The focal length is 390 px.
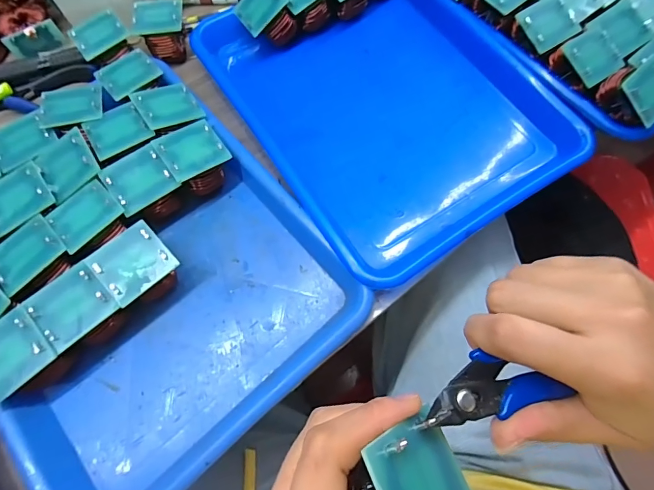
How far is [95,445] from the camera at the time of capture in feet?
0.958

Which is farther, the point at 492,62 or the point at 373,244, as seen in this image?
the point at 492,62

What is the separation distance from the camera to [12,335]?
0.887 feet

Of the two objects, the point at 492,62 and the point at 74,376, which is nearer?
the point at 74,376

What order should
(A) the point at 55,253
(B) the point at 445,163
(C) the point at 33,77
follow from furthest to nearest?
1. (C) the point at 33,77
2. (B) the point at 445,163
3. (A) the point at 55,253

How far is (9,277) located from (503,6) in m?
0.472

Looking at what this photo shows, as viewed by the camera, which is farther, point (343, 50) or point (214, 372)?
point (343, 50)

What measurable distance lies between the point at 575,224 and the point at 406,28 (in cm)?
32.5

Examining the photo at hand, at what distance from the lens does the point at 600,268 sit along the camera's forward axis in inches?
6.61

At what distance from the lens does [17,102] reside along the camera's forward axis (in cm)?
38.5

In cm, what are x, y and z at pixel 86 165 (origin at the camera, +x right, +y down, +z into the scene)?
(-18.7, -6.3, 31.2)

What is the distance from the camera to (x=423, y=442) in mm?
140

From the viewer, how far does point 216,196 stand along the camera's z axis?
35.4 centimetres

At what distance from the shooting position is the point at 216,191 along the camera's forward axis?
1.158 ft

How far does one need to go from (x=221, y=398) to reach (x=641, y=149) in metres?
1.552

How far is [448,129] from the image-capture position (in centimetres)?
36.6

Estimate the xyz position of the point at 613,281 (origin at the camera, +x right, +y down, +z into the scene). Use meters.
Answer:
(0.121, 0.015, 0.160)

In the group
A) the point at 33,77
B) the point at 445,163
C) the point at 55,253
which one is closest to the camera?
the point at 55,253

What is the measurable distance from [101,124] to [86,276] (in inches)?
5.28

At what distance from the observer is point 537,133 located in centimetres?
35.0

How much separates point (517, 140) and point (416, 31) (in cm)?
15.8

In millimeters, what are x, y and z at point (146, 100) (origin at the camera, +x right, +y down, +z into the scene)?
(-151, -122, 329)

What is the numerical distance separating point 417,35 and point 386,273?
0.260 m
